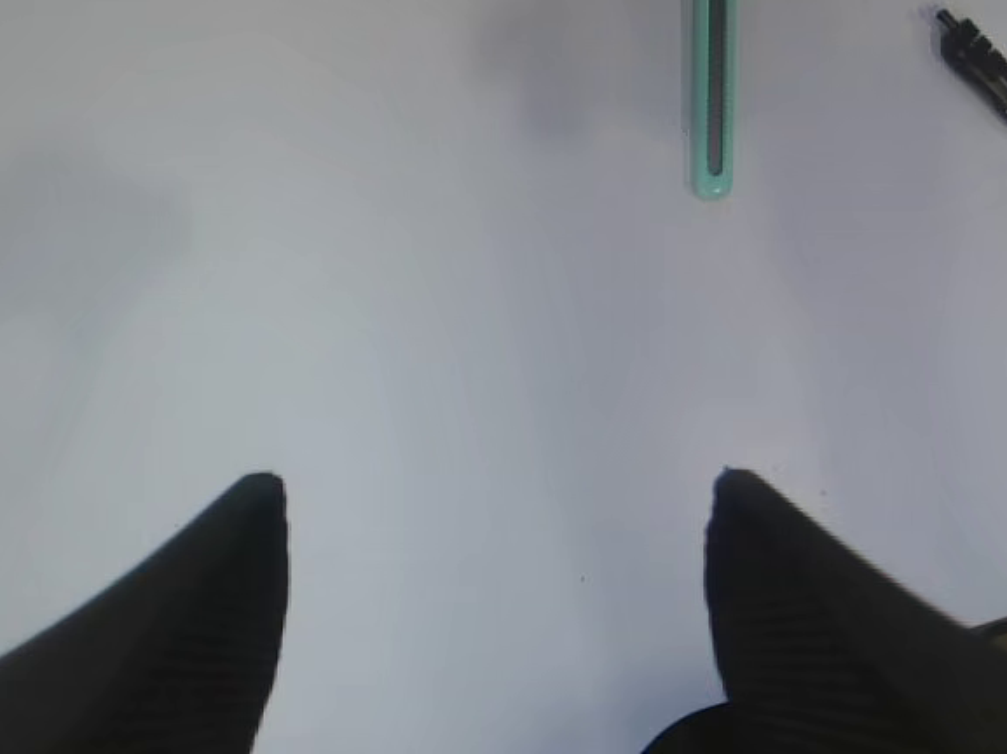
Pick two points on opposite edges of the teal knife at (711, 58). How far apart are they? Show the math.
Actual span ≈ 1.7 cm
Opposite edges: (694, 58), (736, 58)
Apparent span = 736 − 694 = 42 px
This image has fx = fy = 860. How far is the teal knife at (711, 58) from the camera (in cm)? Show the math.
Distance = focal length × actual span / apparent span = 860 × 1.7 / 42 = 34.8 cm
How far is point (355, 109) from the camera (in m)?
0.334
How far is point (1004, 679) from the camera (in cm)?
7.1
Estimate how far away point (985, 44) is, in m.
0.343
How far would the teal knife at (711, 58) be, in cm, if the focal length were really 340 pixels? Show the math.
Distance = focal length × actual span / apparent span = 340 × 1.7 / 42 = 13.8 cm
